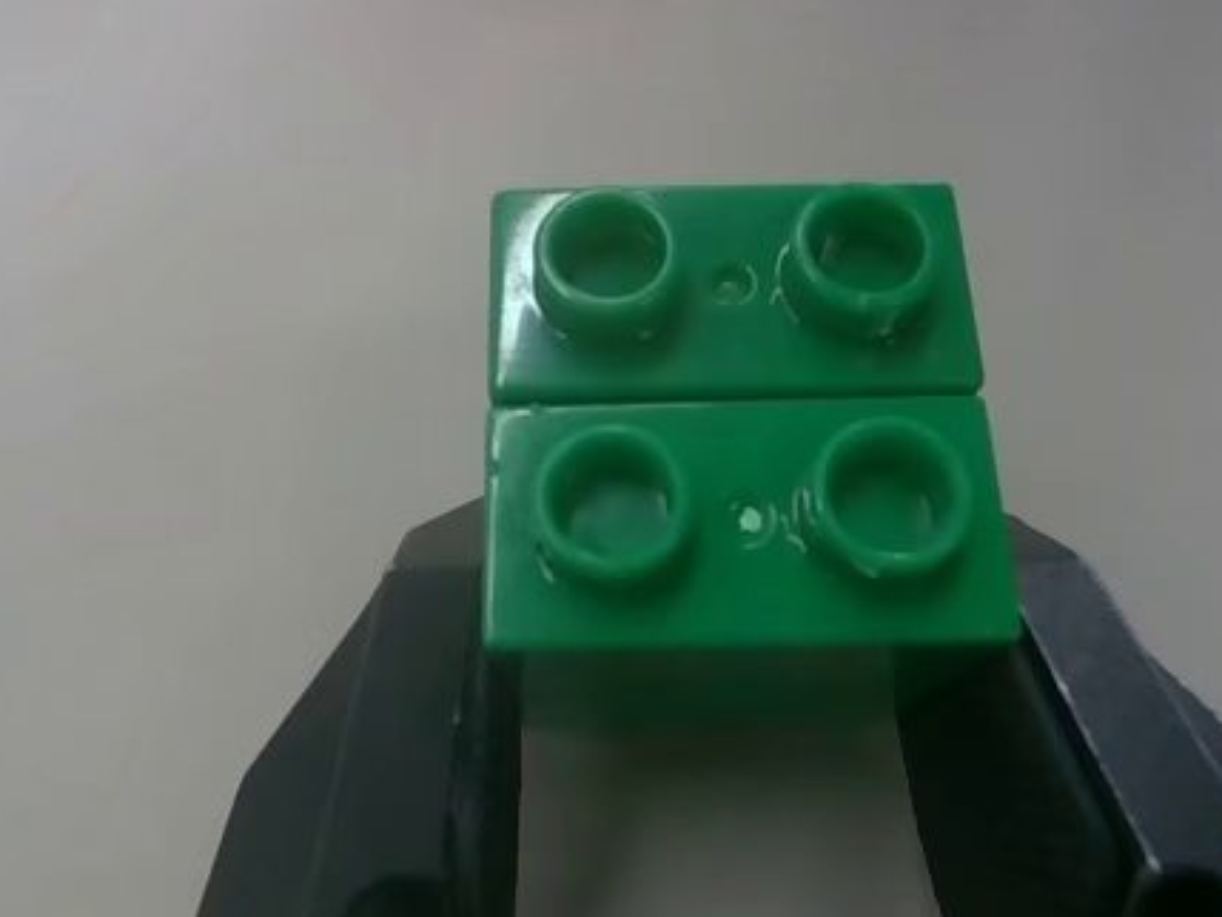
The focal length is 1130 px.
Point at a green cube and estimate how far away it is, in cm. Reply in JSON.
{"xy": [636, 291], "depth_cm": 7.5}
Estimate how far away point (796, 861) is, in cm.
8.6
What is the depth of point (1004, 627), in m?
0.068
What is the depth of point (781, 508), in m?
0.071
